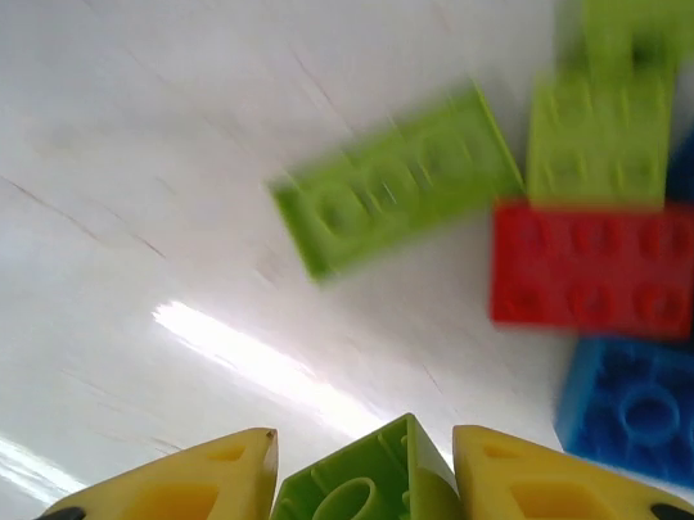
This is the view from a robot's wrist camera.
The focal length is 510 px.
Between the spot at (465,175) and the lime brick at (355,518), how far is it? (in millimetres)
=> 88 millimetres
I need to know if the red brick at (593,267) is closer than 80 millimetres to the camera.
=> Nope
Depth reading at the worktop at (104,145)? (in millimetres)
=> 168 millimetres
Between the red brick at (593,267) and the blue brick at (668,423), what's the distance? (in millimetres)
=> 41 millimetres
Not the pixel distance, the real one: how far is the worktop at (104,145) from the spot at (148,136)? (in millimetres)
=> 16 millimetres
What distance is there between the spot at (441,45) and the spot at (336,428)? (in millimetres)
=> 120 millimetres
